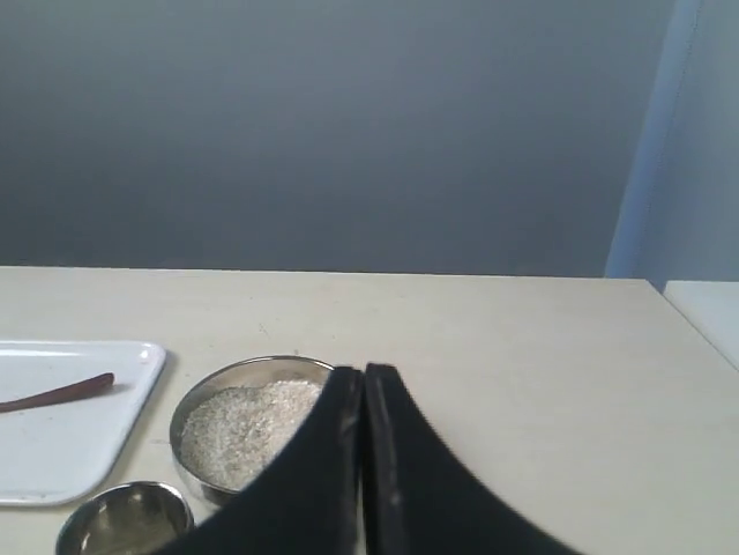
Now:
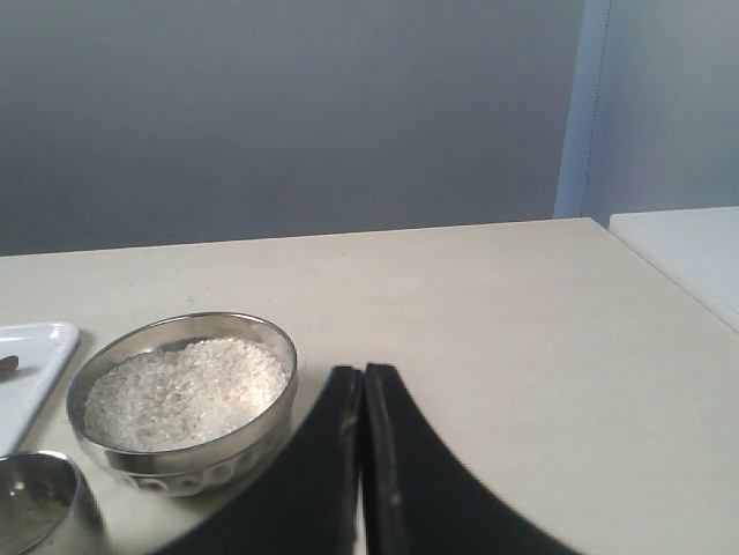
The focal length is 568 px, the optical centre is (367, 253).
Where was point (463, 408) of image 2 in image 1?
[513, 470]
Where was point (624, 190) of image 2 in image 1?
[681, 248]
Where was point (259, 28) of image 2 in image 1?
[338, 69]
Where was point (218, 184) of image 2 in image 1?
[285, 208]
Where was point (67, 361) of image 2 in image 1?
[155, 381]
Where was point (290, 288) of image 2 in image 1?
[353, 327]
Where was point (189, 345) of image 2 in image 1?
[269, 384]
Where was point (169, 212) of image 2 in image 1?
[237, 230]
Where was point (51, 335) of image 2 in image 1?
[141, 355]
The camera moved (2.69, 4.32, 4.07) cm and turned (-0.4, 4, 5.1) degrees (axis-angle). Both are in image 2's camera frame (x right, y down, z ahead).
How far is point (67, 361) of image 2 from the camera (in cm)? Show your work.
Same point in image 1: (155, 381)
Lens distortion: small
With the camera's turn undone = (155, 381) rotated by (0.4, -4, -5.1) degrees = (122, 401)
Disparity in x = 122 - 67 = 55 px
Pixels from centre = 122 - 367 = -245 px
Depth = (focal length × move right - pixels from centre × move ahead) / disparity = (568 × 2.69 - (-245) × 4.07) / 55 = (1527.92 - (-997.15)) / 55 = 2525.07 / 55 = 45.9 cm
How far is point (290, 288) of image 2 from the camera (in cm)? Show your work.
Same point in image 1: (353, 327)
Lens distortion: small
With the camera's turn undone = (353, 327) rotated by (0.4, -4, -5.1) degrees = (320, 326)
Disparity in y = 326 - 288 = 38 px
Pixels from centre = 326 - 253 = 73 px
Depth = (focal length × move down - pixels from centre × move ahead) / disparity = (568 × 4.32 - 73 × 4.07) / 38 = (2453.76 - 297.11) / 38 = 2156.65 / 38 = 56.8 cm
